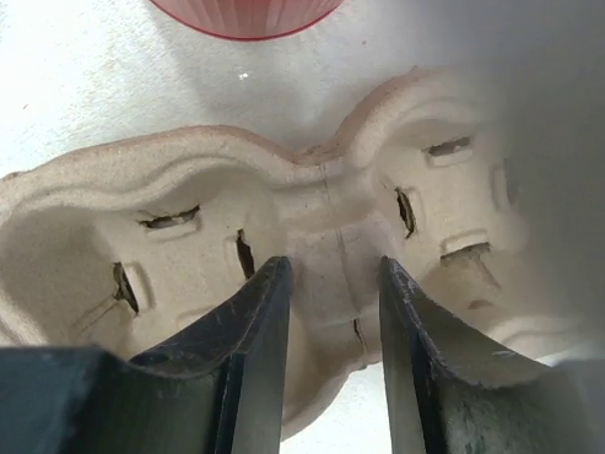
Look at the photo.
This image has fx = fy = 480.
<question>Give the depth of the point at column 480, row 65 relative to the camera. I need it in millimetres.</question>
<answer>204 millimetres</answer>
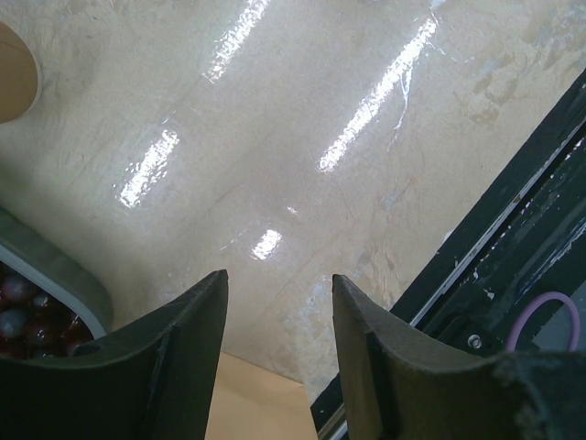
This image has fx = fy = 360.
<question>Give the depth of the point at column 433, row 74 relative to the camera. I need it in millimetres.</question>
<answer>279 millimetres</answer>
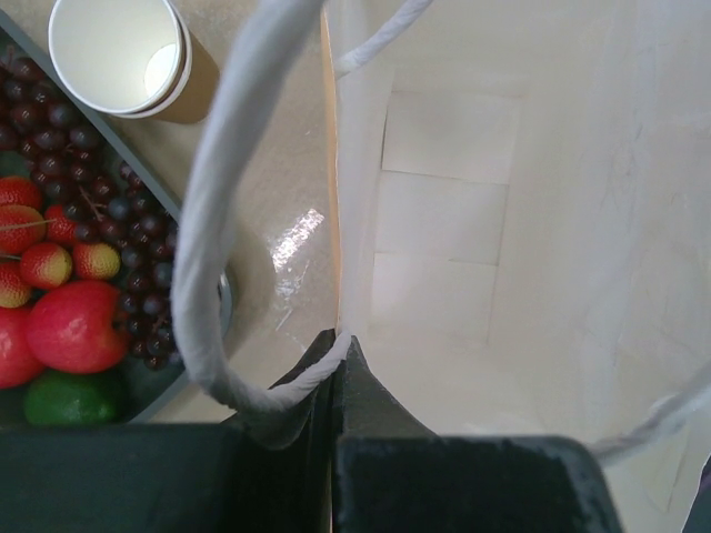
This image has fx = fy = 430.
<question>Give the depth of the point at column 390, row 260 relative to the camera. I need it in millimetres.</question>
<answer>269 millimetres</answer>
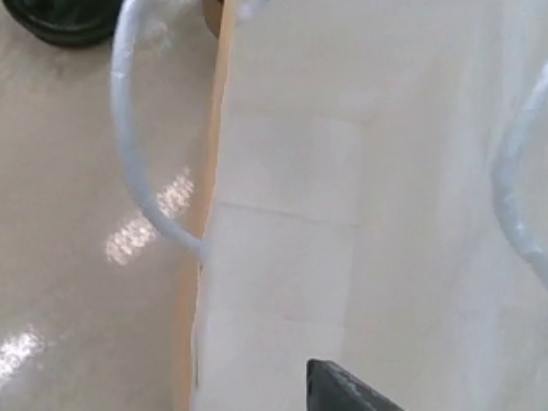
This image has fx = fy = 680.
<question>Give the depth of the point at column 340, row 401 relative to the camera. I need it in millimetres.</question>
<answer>119 millimetres</answer>
